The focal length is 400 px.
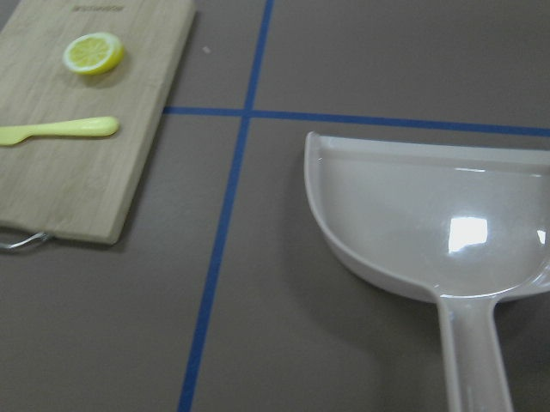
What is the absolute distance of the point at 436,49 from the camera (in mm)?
433

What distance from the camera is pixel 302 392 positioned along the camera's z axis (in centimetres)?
29.7

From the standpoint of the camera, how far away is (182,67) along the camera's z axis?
46.1cm

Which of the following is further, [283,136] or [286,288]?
[283,136]

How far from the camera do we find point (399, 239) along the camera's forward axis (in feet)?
1.119

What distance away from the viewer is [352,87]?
42.0cm

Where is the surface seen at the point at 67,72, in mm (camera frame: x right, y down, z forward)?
(-235, -154, 452)

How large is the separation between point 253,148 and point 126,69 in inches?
6.93

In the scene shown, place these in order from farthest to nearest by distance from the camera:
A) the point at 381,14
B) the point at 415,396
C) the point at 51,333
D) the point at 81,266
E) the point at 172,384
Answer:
the point at 381,14 → the point at 81,266 → the point at 51,333 → the point at 172,384 → the point at 415,396

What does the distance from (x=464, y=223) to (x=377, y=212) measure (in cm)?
7.3

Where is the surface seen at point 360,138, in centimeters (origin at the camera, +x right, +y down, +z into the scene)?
(8.3, -6.8, 39.0)

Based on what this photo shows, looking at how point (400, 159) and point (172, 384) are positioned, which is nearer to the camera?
point (172, 384)

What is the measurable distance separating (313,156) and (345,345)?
0.172 metres

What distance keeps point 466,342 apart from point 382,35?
34.6 cm

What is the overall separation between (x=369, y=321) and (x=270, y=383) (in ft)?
0.297

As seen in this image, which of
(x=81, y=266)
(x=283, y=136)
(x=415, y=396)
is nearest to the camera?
(x=415, y=396)

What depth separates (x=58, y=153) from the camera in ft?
1.315

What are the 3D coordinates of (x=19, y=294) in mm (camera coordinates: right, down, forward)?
(-228, 77, 354)

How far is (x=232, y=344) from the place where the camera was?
1.042 feet

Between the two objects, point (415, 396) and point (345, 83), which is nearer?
point (415, 396)

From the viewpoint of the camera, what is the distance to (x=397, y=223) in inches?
13.70

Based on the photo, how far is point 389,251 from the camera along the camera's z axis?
13.30 inches

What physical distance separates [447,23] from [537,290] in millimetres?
311
